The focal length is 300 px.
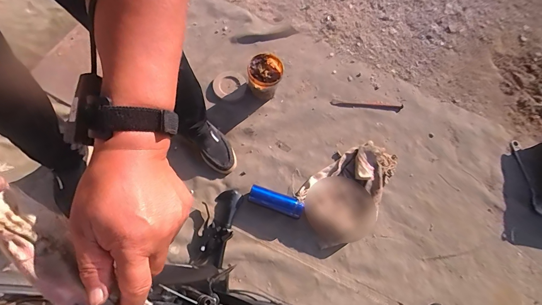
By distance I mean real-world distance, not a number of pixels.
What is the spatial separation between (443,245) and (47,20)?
161.8 centimetres

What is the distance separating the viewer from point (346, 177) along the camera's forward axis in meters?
1.012

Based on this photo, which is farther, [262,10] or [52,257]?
[262,10]

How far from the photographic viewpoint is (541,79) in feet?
3.830

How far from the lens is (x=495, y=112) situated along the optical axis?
3.678 ft

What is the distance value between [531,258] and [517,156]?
341 millimetres

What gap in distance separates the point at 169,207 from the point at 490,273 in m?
1.069

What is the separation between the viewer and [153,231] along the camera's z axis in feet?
0.798

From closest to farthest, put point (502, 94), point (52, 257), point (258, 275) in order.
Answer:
point (52, 257)
point (258, 275)
point (502, 94)

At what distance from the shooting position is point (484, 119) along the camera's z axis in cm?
112.3

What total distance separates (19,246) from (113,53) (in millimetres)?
180

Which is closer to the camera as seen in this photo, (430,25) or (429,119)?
(429,119)

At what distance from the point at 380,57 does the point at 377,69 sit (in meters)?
0.058

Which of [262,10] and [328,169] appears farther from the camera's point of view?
[262,10]

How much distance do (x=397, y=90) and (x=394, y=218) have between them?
1.659 feet

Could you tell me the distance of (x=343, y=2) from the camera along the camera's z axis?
1.344 m

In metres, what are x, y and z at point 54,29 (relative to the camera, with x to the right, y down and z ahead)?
(-0.821, -0.464, 1.131)

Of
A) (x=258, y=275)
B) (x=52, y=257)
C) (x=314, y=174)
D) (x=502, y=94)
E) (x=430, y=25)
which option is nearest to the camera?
(x=52, y=257)

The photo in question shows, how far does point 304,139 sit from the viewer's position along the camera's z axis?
1069mm

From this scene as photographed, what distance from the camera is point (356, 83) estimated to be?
1.186 metres

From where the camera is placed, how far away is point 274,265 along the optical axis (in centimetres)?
91.0

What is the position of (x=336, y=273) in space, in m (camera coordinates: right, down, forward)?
(0.202, 0.371, 0.912)

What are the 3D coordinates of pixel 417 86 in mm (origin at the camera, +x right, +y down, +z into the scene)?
(580, -259, 1177)
